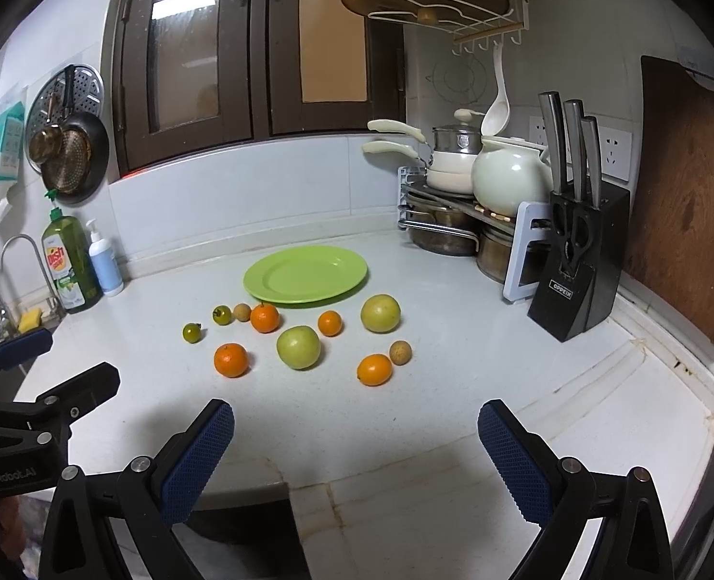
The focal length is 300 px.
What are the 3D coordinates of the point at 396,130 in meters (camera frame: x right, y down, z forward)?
(0.086, -0.353, 0.581)

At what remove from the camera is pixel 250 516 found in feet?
0.64

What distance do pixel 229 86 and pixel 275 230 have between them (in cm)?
39.4

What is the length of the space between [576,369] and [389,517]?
0.30 m

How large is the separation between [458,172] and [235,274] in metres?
0.49

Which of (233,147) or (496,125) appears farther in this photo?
(233,147)

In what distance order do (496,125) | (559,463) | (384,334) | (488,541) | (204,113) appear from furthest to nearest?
1. (204,113)
2. (496,125)
3. (384,334)
4. (488,541)
5. (559,463)

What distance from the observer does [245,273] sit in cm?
51.9

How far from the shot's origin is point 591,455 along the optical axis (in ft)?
0.64

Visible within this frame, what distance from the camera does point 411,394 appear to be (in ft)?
0.97

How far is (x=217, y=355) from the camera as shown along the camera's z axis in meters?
0.31

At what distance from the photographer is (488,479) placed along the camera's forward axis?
200mm

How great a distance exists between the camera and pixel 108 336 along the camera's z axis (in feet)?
1.27

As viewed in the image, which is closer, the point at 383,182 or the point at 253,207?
the point at 253,207

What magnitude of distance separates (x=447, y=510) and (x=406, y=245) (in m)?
0.57

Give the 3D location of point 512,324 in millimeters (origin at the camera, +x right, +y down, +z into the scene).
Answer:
(231, 48, 397)

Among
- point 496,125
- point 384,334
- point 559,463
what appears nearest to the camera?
point 559,463

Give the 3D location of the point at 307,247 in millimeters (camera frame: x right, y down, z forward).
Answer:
(-103, -89, 612)

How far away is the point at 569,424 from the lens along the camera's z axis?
0.23 metres

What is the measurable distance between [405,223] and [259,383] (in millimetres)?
415

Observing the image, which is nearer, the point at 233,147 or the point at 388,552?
the point at 388,552

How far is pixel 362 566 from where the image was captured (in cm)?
14.4

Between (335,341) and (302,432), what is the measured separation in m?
0.14
